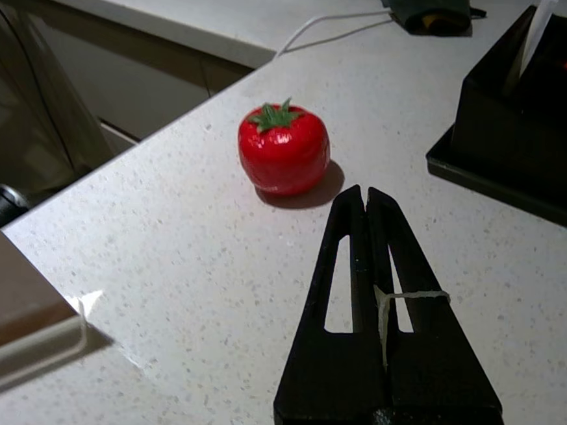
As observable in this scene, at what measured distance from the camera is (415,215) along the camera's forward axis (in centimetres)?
33.5

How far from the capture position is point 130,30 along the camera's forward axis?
0.817 meters

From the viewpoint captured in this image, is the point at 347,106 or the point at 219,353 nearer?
the point at 219,353

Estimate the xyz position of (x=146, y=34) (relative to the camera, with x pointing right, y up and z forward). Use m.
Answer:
(-0.241, 0.317, 0.788)

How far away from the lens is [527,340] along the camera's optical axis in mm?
248

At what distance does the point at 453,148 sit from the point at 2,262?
12.72 inches

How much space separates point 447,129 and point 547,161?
0.420 feet

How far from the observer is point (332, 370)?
0.075 m

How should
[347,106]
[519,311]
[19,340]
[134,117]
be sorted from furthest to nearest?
[134,117] > [347,106] > [19,340] > [519,311]

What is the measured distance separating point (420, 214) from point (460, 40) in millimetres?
320

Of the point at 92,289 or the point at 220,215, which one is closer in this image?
the point at 92,289

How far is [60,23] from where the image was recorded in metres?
1.005

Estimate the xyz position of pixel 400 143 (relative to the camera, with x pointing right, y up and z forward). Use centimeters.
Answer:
(11.4, 6.7, 40.1)

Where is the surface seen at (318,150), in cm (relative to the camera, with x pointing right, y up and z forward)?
(2.9, 4.9, 33.6)

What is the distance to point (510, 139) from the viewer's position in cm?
30.1

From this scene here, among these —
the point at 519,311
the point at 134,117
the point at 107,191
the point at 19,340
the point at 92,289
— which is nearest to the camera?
the point at 519,311

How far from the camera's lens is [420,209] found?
340 mm

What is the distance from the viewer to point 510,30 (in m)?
0.347

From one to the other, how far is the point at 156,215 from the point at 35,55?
43.65 inches

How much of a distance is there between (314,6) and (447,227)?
0.471 meters

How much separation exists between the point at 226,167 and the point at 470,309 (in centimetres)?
25.0

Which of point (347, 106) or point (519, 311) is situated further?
point (347, 106)

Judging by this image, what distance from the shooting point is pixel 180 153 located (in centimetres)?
43.2
